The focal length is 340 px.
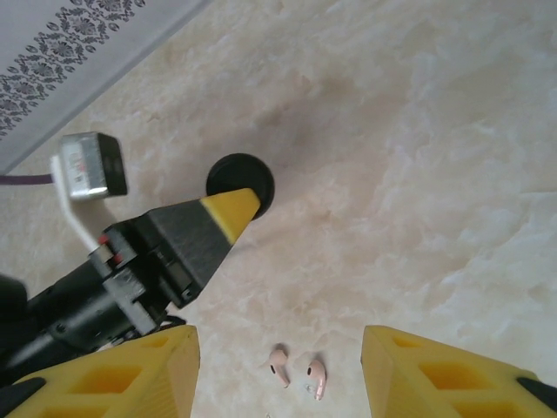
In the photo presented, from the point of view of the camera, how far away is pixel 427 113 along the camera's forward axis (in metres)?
0.288

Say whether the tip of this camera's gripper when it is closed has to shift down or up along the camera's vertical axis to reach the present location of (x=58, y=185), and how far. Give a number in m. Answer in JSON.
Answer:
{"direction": "up", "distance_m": 0.052}

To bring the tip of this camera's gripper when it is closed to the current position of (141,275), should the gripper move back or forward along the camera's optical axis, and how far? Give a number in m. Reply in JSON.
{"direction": "forward", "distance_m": 0.105}

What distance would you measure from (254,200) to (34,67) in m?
0.540

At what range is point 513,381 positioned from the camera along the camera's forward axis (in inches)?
2.43

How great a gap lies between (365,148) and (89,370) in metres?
0.285

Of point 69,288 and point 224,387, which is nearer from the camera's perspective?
point 69,288

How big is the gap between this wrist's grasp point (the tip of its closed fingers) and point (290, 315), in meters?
0.238

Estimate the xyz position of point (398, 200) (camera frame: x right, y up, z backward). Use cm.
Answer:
(10.1, 1.0, -28.9)

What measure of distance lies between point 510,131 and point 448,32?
105mm

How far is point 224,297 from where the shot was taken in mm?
367

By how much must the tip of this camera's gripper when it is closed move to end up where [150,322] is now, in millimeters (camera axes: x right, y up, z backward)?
(-74, -27, -100)

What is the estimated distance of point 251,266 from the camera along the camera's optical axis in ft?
1.169

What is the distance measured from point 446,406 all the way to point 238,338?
1.035 ft

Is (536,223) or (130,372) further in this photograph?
(536,223)

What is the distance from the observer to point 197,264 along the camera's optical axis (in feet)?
0.699

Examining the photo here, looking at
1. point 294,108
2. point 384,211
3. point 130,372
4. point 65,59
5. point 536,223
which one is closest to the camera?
point 130,372

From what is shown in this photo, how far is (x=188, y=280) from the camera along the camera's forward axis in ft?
0.704

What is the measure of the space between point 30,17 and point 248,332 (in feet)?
1.704

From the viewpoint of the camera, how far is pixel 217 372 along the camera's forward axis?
355 millimetres

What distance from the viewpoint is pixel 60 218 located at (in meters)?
0.580

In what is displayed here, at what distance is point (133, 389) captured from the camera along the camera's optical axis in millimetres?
61

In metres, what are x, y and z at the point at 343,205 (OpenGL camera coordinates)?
(0.059, 0.006, -0.314)

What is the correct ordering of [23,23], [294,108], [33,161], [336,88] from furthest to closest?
[33,161]
[23,23]
[294,108]
[336,88]

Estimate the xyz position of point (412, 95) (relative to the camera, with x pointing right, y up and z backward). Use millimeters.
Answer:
(117, 103, -298)

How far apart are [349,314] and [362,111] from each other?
185 mm

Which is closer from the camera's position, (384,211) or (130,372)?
(130,372)
